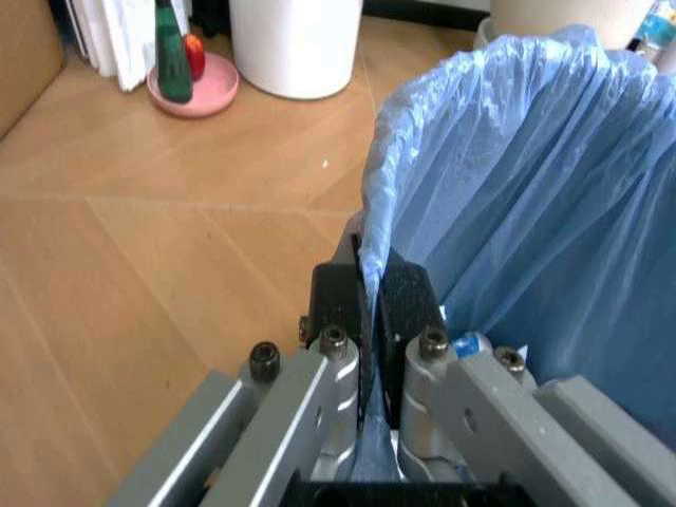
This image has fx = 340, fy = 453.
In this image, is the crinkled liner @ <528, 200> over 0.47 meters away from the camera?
No
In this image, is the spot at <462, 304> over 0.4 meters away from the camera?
No
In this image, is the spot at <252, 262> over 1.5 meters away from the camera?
No
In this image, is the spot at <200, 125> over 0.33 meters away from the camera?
Yes
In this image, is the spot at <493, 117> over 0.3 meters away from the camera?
No
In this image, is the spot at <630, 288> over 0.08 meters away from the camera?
Yes
